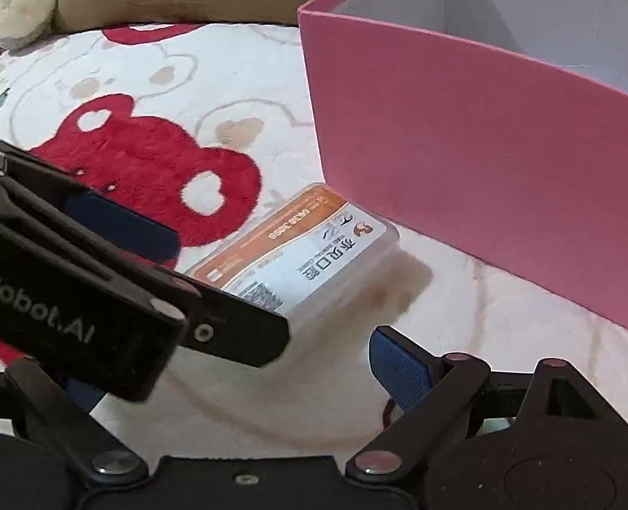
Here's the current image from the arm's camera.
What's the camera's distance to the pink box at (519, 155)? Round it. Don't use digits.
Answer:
Six inches
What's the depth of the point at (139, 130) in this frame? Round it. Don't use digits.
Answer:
Thirteen inches
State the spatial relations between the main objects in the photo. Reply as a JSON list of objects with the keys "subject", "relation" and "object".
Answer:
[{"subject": "small plastic case", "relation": "on", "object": "patterned fabric"}, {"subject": "small plastic case", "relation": "next to", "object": "pink box"}, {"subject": "pink box", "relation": "on", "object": "patterned fabric"}]
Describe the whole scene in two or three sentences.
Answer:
A pale fabric printed with a red bear and fainter outlined shapes covers the surface. A small translucent case with an orange and white label carrying Chinese characters lies on it, beside an open pink box with a light interior. Black gripper parts with dark blue pads reach in from the left and bottom of the view.
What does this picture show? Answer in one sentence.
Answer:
Black robotic gripper jaws are near a small plastic case with an orange and white label, which lies on a bear-patterned fabric beside a pink box.
